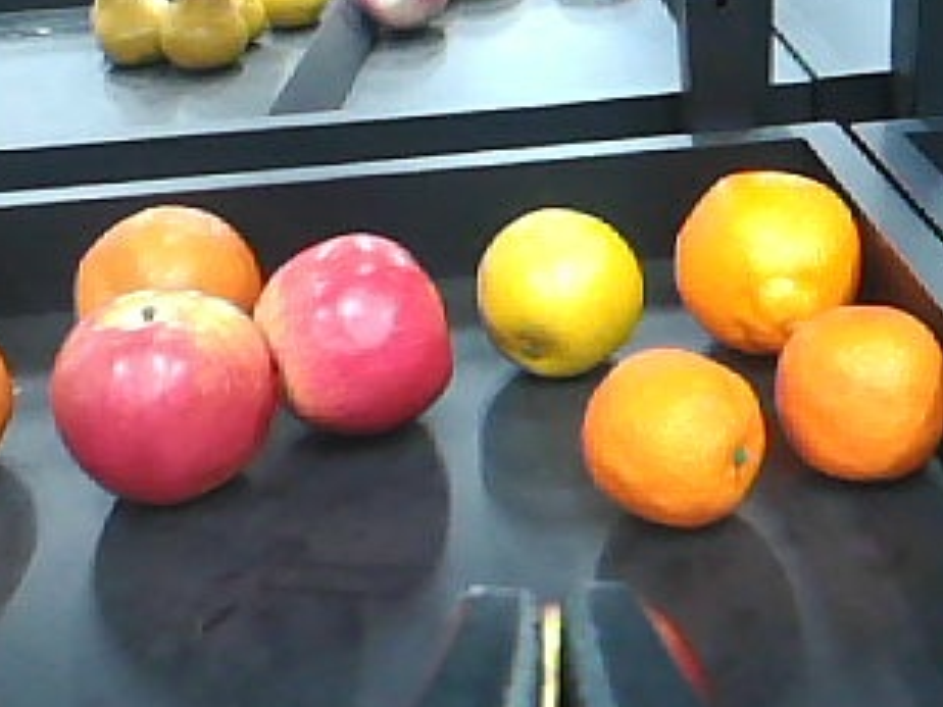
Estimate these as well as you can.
Q1. Is the width of the lemon at pixel (561, 292) above 15 centimeters? Answer yes or no.
A1. No.

